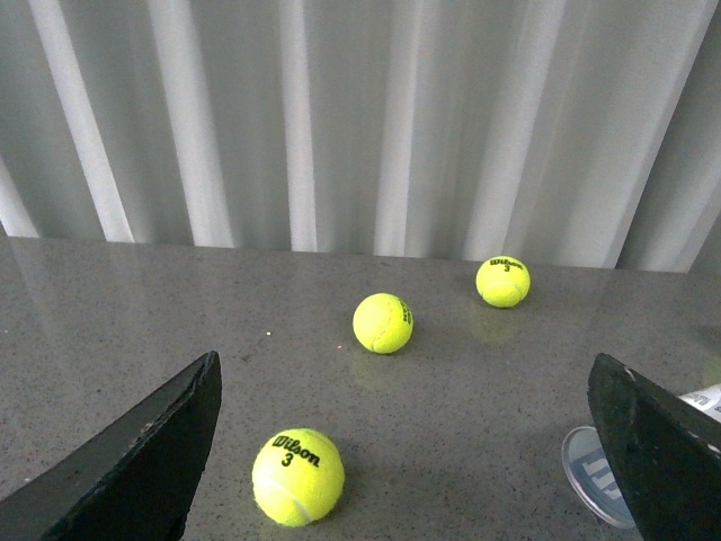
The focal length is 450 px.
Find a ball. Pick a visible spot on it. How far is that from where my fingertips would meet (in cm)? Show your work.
Where the fingertips would meet: at (399, 371), depth ≈ 10.2 cm
Ball: at (299, 473), depth ≈ 30.9 cm
Ahead = object depth - fingertip depth = 30.9 - 10.2 = 20.7 cm
Right of the fingertips ≈ -5.1 cm
Down from the fingertips ≈ 11.4 cm
Total distance = √(ahead² + right² + down²) = √(20.7² + (-5.1)² + 11.4²) = 24.2 cm
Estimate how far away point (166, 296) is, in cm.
58.0
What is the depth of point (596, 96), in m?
0.587
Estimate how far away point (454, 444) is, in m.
0.408
